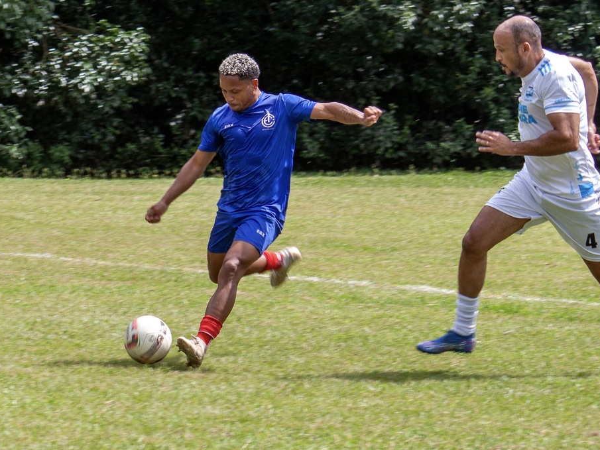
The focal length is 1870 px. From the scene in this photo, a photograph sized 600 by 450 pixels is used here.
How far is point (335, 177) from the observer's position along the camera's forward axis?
3385 cm

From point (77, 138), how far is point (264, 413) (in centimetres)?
2928

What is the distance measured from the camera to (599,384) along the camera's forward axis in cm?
1038

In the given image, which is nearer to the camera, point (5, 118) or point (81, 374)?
point (81, 374)

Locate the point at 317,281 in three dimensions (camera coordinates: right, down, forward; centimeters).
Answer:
(15, 51, 1659)

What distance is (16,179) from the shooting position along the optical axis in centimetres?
3245

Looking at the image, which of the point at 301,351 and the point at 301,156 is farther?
the point at 301,156

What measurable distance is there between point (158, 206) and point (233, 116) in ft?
2.58

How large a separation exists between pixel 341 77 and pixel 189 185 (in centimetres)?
2654

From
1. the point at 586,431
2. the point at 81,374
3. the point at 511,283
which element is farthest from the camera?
the point at 511,283

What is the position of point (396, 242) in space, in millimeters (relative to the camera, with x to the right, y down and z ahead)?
(1069, 190, 20615)

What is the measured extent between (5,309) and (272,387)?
4.57 m

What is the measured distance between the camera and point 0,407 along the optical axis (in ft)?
31.7

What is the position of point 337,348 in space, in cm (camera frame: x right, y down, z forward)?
(25, 81, 1222)

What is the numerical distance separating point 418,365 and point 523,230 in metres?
1.06

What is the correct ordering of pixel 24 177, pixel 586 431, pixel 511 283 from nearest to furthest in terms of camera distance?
pixel 586 431 < pixel 511 283 < pixel 24 177

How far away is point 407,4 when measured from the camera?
34541mm

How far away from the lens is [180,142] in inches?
1562

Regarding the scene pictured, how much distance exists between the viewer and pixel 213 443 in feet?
28.5

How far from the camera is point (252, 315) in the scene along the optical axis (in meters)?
14.2

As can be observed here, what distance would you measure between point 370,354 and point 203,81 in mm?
27751

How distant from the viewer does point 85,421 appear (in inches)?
364
